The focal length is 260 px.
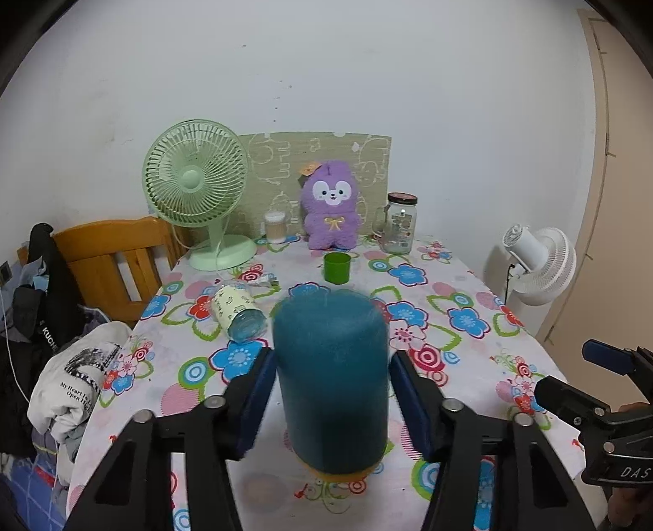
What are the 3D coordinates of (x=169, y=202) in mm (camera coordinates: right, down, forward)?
(-300, -127, 417)

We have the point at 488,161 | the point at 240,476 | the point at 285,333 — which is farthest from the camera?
the point at 488,161

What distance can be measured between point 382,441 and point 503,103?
0.968m

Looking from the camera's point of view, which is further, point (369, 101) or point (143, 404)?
point (369, 101)

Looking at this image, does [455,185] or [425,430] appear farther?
[455,185]

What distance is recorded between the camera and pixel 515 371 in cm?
27.9

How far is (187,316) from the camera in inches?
15.48

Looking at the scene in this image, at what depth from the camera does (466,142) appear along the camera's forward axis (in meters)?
0.635

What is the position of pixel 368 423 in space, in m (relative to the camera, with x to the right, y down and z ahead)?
(0.021, 0.078, 0.109)

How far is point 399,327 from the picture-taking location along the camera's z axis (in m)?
0.379

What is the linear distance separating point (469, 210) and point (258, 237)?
669mm

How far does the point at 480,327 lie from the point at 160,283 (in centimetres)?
85.9

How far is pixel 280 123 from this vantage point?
0.569 m

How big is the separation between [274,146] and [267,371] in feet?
2.021

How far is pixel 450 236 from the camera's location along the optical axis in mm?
774

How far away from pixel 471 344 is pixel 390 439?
20.8cm

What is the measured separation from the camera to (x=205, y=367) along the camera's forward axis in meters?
0.300

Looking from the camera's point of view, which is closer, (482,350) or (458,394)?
(458,394)

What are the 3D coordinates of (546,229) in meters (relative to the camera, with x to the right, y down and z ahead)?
(0.774, -0.148, 0.651)

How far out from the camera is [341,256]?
0.506 meters

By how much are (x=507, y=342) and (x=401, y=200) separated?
0.373 metres

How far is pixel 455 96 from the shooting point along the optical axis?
1.852 feet

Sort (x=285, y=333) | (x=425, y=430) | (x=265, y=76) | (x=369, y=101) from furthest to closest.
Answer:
(x=369, y=101), (x=265, y=76), (x=285, y=333), (x=425, y=430)
